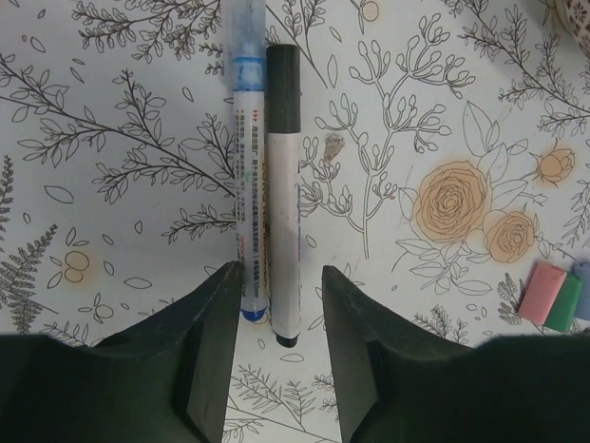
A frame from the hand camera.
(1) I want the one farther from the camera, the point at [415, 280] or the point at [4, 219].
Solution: point at [415, 280]
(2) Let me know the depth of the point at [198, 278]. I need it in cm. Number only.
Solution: 15.6
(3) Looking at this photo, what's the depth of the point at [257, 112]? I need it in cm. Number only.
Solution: 13.3
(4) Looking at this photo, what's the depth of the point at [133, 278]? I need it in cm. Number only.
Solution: 15.0
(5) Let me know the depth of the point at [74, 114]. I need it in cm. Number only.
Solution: 12.9
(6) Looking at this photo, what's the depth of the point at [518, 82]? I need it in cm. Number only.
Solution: 16.3
